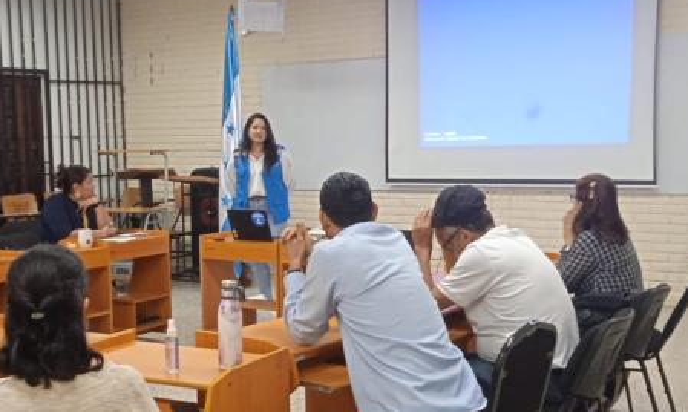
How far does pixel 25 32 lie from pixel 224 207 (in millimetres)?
3151

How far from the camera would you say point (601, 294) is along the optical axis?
163 inches

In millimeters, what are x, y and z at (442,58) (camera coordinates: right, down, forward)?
(843, -1270, 8416)

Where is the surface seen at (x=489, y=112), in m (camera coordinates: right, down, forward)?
(1.23, -0.79, 8.23)

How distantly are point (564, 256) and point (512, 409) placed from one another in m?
1.74

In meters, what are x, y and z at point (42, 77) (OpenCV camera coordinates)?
(-3.02, -1.29, 9.44)

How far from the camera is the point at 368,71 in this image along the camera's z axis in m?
8.80

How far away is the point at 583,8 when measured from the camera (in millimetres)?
7762

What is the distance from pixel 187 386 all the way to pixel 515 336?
2.88 ft

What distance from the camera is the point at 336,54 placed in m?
8.97

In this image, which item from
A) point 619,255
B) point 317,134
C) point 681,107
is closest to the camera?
point 619,255

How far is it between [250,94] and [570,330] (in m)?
6.48

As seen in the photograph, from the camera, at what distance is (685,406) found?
4845 millimetres

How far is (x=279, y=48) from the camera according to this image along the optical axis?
9295mm

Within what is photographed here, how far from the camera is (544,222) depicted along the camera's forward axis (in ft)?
26.4

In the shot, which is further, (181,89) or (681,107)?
(181,89)

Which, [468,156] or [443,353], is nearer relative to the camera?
[443,353]

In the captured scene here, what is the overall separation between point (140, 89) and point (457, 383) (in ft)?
26.5

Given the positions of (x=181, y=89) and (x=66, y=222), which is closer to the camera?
(x=66, y=222)

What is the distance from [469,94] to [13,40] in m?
4.40

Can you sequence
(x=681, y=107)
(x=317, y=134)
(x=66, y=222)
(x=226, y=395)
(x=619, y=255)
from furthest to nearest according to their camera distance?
(x=317, y=134)
(x=681, y=107)
(x=66, y=222)
(x=619, y=255)
(x=226, y=395)

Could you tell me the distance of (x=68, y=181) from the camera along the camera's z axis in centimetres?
597

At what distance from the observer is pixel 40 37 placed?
9432 mm
